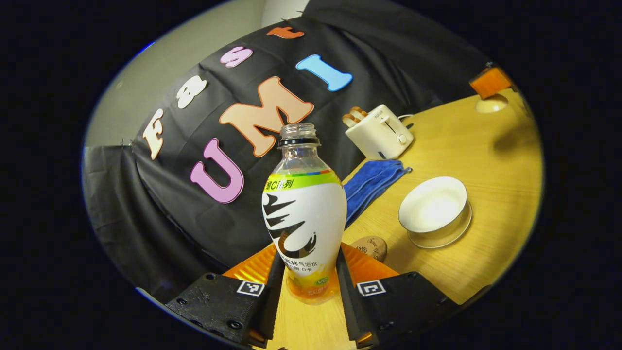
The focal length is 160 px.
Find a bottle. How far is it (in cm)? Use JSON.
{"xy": [303, 196], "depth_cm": 8.5}
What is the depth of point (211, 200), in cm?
62.0
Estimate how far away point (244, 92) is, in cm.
58.0
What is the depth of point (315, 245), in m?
0.090
